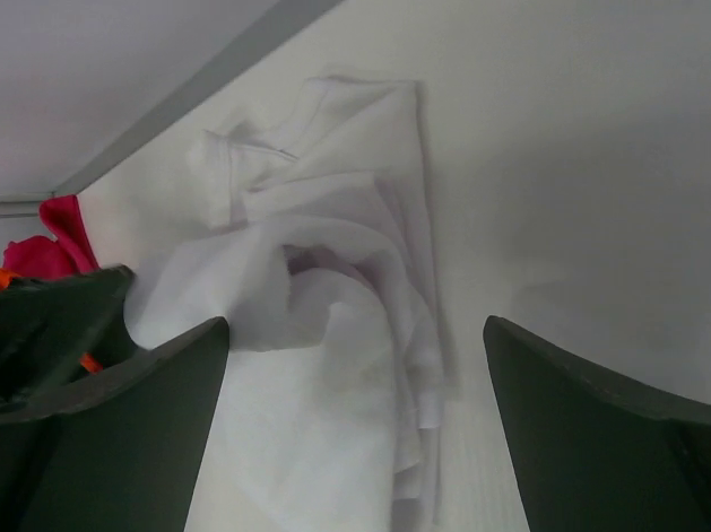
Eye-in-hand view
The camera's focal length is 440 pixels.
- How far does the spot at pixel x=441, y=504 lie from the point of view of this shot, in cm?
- 20.7 cm
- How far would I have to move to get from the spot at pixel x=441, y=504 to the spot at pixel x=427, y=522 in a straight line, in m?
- 0.016 m
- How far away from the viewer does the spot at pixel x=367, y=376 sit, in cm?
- 17.8 cm
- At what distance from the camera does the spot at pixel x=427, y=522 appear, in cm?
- 21.4 cm
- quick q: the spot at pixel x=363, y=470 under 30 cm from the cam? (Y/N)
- Y
